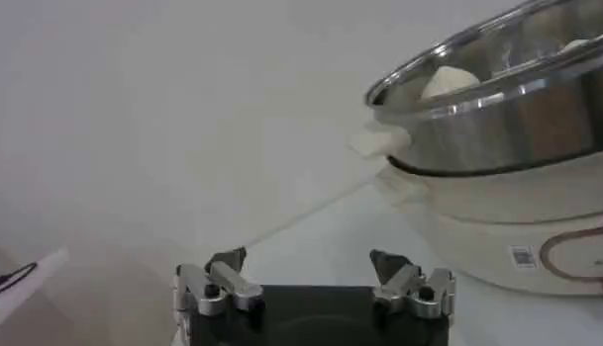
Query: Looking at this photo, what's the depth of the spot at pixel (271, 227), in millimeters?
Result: 715mm.
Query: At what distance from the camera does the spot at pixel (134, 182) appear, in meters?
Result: Close to 0.649m.
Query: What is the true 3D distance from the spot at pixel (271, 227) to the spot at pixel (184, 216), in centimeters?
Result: Estimated: 18.6cm.
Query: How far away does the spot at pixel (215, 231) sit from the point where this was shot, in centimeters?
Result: Close to 70.1cm.
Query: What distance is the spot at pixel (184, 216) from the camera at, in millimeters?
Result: That's 683mm.
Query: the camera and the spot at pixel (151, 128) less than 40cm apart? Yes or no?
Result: no
